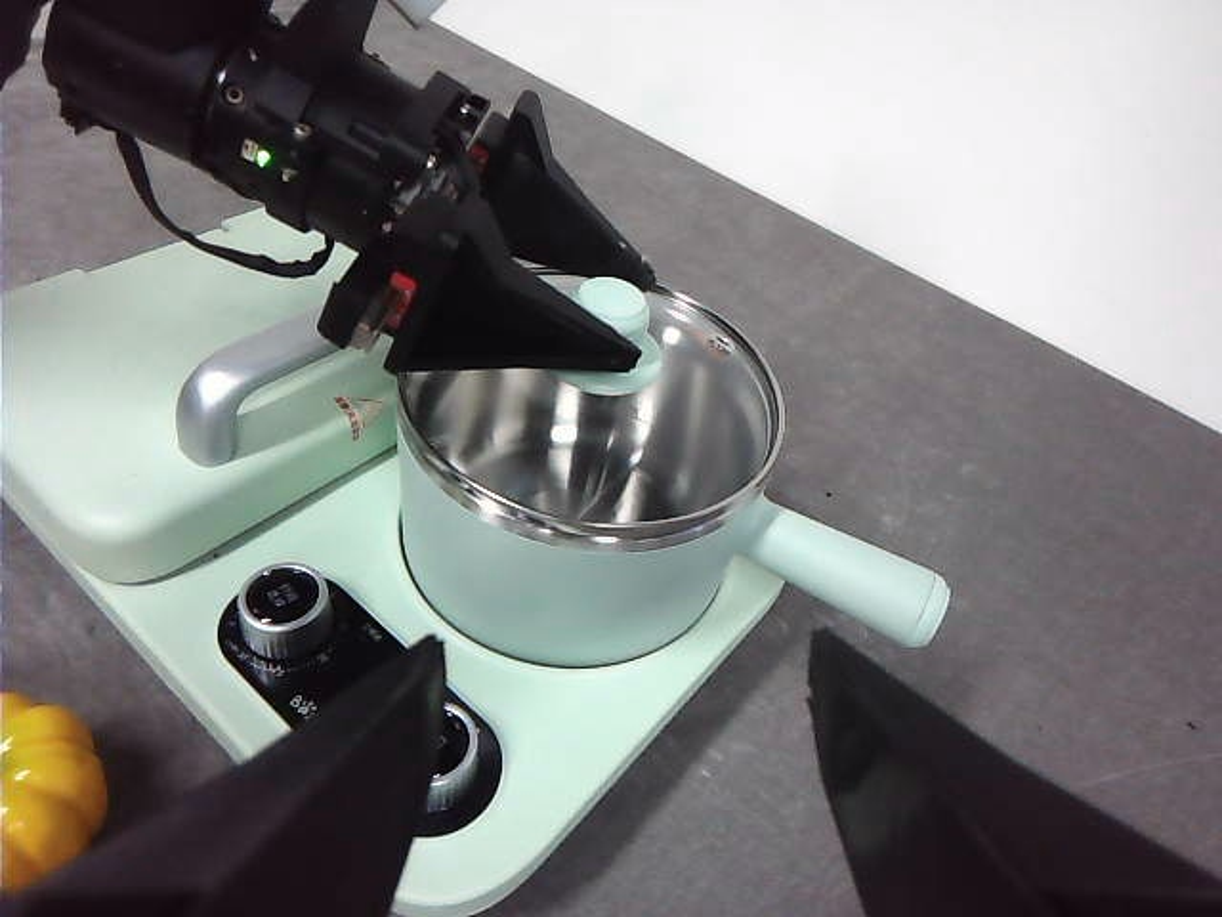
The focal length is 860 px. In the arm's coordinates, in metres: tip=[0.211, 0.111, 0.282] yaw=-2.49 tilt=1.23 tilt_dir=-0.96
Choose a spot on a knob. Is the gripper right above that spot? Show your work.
Knob: at (287, 597)
Where the gripper would land: below the image
Offset right in the image ≈ -0.109 m
Offset up in the image ≈ 0.144 m
Image right, in the arm's axes = (cos(yaw), sin(yaw)) = (cos(-2.49), sin(-2.49)) = (-0.795, -0.606)
Image up, in the arm's axes = (-sin(yaw), cos(yaw)) = (0.606, -0.795)
Move = offset right · image right + offset up · image up = -0.109 · (-0.795, -0.606) + 0.144 · (0.606, -0.795) = (0.174, -0.048) m
Goal = tip + move = (0.211, 0.111) + (0.174, -0.048) = (0.385, 0.063) m
Distance to move = √(0.174² + (-0.048)²) = 0.180 m
Lined up (within 0.02 m)? 0.180 ≥ 0.02, so no
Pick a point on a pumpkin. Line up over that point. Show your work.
Pumpkin: at (52, 803)
Where the gripper would land: below the image
Offset right in the image ≈ -0.171 m
Offset up in the image ≈ 0.071 m
Image right, in the arm's axes = (cos(yaw), sin(yaw)) = (cos(-2.49), sin(-2.49)) = (-0.795, -0.606)
Image up, in the arm's axes = (-sin(yaw), cos(yaw)) = (0.606, -0.795)
Move = offset right · image right + offset up · image up = -0.171 · (-0.795, -0.606) + 0.071 · (0.606, -0.795) = (0.179, 0.047) m
Goal = tip + move = (0.211, 0.111) + (0.179, 0.047) = (0.390, 0.158) m
Distance to move = √(0.179² + 0.047²) = 0.185 m
Lined up before moving (within 0.02 m)? 0.185 ≥ 0.02, so no
